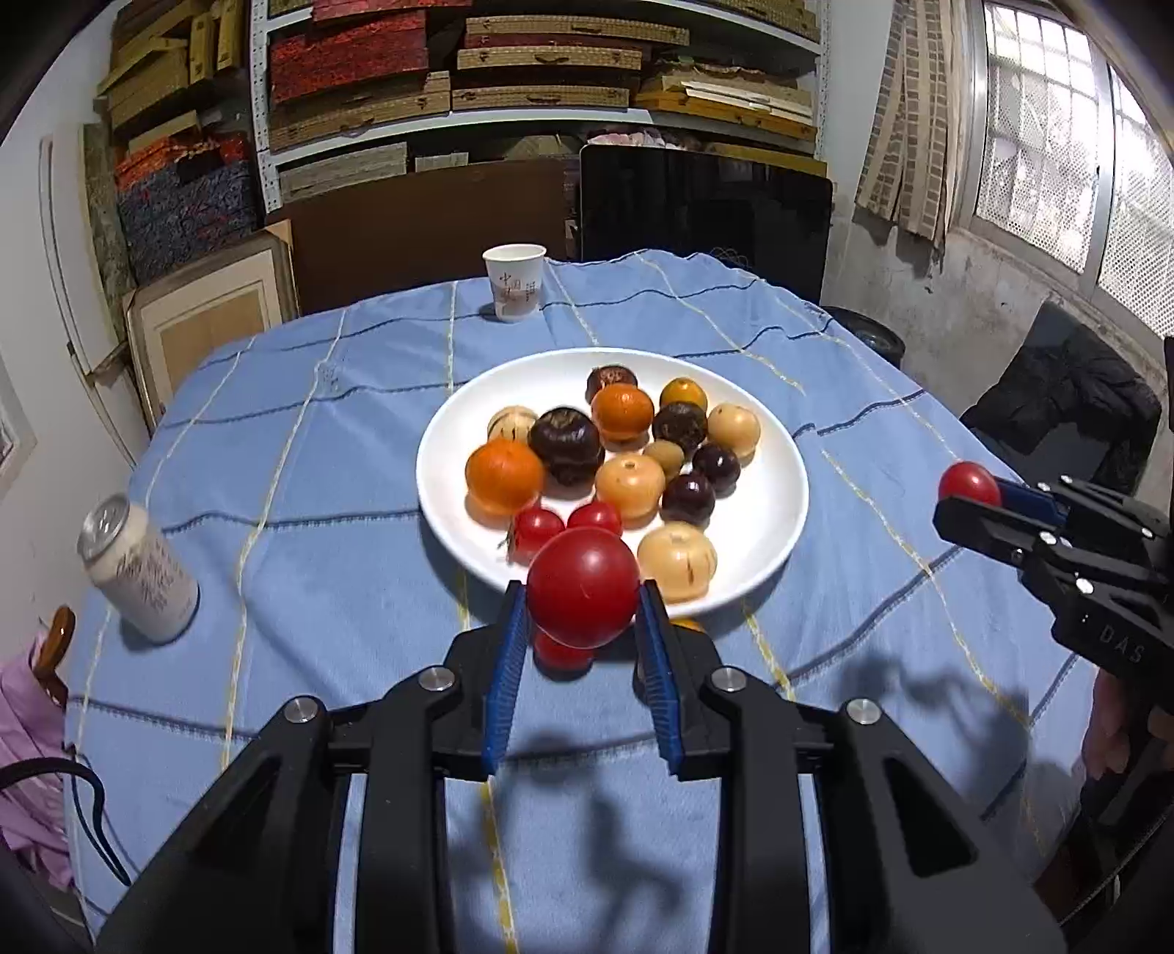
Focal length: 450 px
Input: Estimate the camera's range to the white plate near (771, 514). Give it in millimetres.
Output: 275 millimetres
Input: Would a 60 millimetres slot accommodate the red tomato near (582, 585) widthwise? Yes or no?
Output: yes
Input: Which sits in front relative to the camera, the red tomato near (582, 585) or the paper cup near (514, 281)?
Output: the red tomato
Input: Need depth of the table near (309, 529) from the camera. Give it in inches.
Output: 10.9 inches
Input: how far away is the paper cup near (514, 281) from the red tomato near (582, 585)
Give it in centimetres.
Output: 45.4 centimetres
